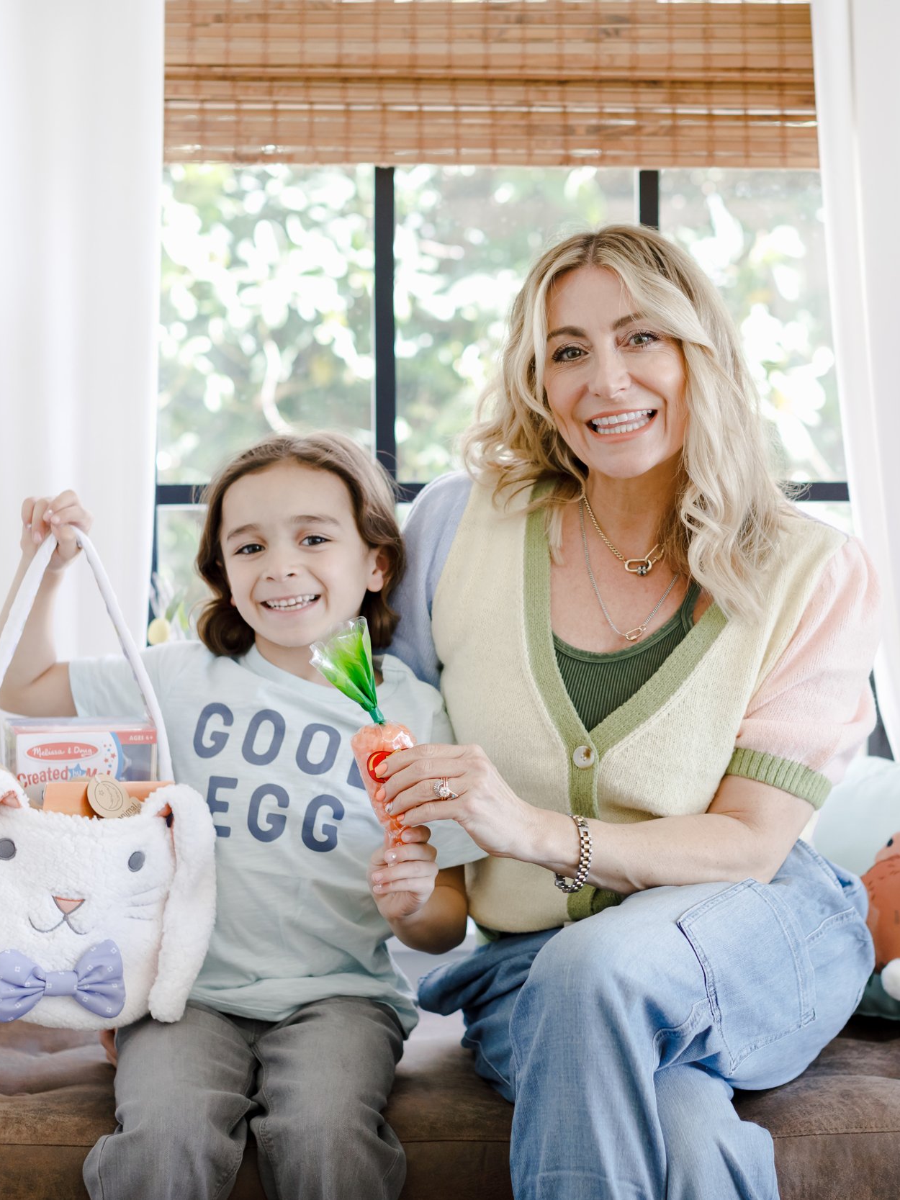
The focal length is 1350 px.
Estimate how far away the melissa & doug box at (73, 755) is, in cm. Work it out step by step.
Endpoints: (7, 756), (157, 756)
Physical span ~ 16.6 cm
Span in the image = 157 - 7 = 150 px
Distance = focal length * physical span / span in the image = 1350 * 16.6 / 150 = 149.4 cm
